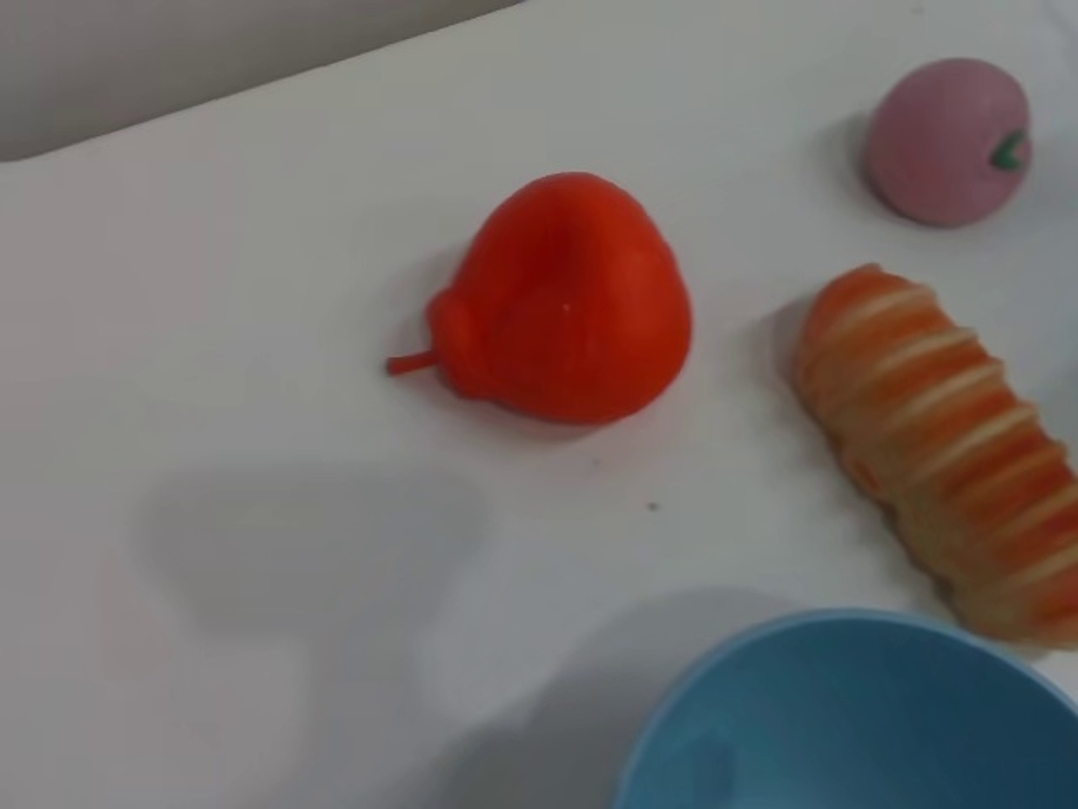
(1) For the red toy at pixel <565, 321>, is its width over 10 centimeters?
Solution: no
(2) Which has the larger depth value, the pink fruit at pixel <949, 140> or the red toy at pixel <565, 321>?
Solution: the pink fruit
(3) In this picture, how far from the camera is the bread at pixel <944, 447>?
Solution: 32.9 centimeters
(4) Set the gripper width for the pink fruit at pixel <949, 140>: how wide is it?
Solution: 6.5 centimeters
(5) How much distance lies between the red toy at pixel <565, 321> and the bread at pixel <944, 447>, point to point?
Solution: 12.8 centimeters
